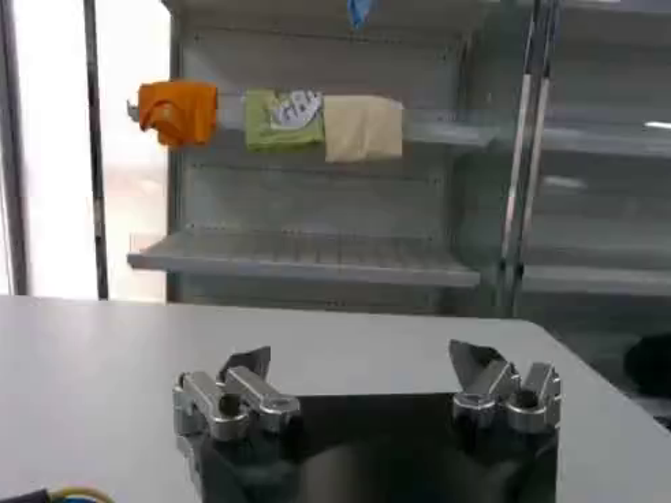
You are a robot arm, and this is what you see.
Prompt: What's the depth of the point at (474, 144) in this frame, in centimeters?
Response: about 113.6 centimeters

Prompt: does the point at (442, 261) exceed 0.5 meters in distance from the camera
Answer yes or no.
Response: yes

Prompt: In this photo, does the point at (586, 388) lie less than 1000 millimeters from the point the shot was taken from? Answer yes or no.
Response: yes

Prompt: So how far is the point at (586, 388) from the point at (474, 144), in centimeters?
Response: about 81.2 centimeters

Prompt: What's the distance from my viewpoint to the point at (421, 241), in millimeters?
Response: about 1515 millimeters

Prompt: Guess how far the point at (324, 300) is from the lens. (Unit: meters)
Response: about 1.535 meters

